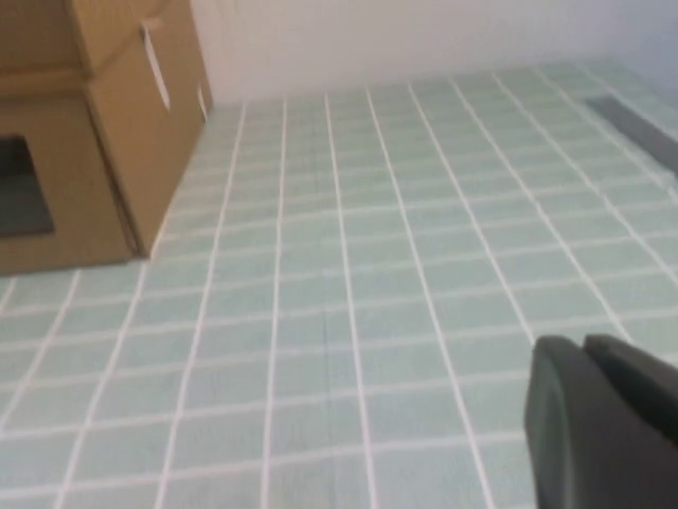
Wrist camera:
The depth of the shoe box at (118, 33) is 45.4cm.
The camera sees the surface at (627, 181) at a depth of 48.5cm.
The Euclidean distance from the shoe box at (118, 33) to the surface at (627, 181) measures 38.7cm.
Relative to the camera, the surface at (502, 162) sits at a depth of 53.7cm.
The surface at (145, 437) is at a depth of 31.8cm.
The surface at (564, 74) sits 69.8cm from the camera.
